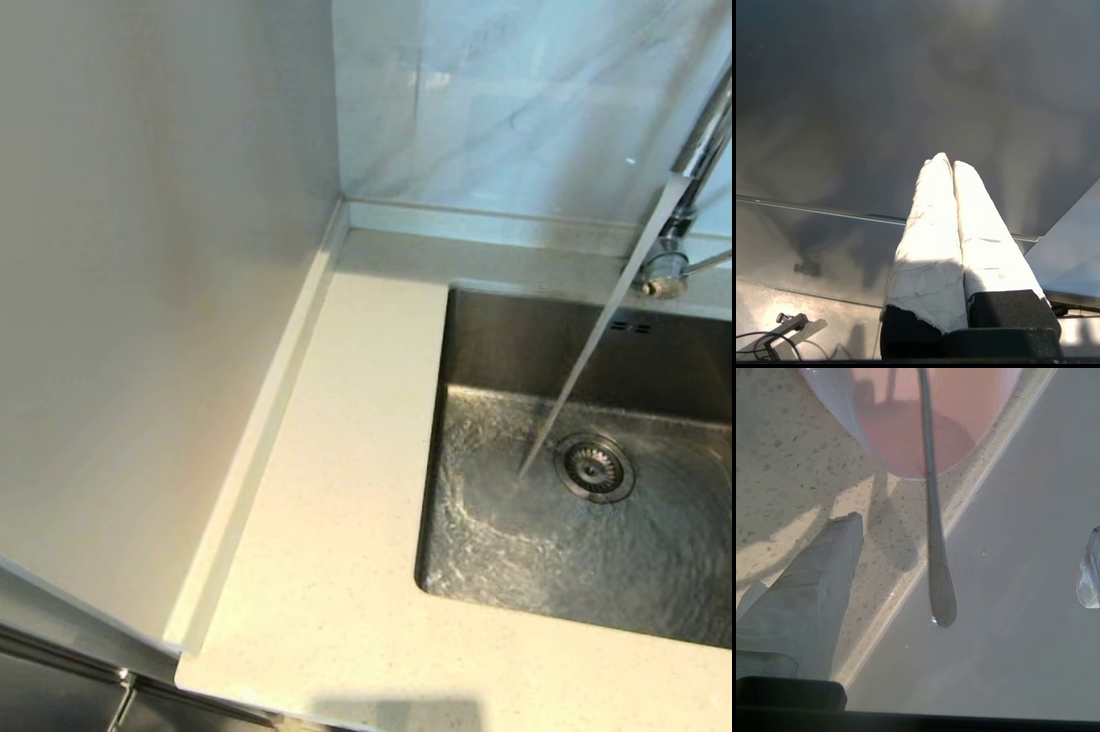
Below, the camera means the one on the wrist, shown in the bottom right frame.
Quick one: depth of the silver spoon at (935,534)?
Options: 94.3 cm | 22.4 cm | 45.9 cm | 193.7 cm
22.4 cm
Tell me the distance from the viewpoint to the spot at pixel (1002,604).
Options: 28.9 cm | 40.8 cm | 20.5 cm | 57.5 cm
20.5 cm
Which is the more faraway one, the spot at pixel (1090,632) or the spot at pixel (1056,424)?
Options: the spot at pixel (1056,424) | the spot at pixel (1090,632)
the spot at pixel (1056,424)
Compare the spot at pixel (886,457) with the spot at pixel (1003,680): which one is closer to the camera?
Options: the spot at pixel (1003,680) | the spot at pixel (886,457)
the spot at pixel (886,457)
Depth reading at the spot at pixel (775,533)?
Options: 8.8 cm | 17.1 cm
17.1 cm
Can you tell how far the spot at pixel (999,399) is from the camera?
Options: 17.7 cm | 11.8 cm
17.7 cm
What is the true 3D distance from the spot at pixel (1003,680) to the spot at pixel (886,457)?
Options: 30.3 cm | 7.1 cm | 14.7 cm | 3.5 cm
14.7 cm
